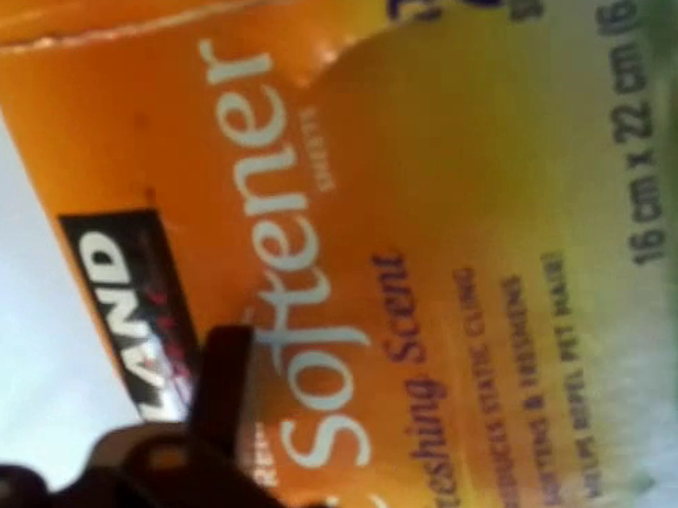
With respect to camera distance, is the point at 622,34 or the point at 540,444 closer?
the point at 622,34

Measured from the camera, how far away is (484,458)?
152 millimetres

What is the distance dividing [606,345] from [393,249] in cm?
3.2

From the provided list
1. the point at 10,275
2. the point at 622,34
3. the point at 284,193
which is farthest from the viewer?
the point at 10,275

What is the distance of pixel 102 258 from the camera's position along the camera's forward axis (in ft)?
0.52

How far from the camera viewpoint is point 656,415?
142 millimetres

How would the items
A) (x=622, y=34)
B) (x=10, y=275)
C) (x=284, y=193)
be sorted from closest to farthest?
(x=622, y=34), (x=284, y=193), (x=10, y=275)

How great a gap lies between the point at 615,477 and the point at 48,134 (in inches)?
3.89

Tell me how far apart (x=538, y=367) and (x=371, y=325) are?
0.96 inches

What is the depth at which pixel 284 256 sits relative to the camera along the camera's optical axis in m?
0.15

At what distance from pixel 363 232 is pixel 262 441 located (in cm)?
3.4

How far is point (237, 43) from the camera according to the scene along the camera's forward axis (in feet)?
0.44

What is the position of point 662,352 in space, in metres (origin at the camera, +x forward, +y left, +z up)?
(0.138, -0.044, -0.013)

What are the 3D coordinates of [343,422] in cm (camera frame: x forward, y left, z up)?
(15.6, -0.1, -2.6)

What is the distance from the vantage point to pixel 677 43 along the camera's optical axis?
120 millimetres

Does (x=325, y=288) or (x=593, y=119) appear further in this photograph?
(x=325, y=288)

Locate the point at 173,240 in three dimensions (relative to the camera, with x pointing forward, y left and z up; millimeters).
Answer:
(151, 25, 2)

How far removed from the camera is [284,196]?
0.14 metres

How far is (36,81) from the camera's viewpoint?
148 mm

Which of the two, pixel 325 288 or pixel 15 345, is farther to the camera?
pixel 15 345

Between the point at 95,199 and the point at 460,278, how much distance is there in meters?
0.06

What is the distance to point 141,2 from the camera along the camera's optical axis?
0.449ft
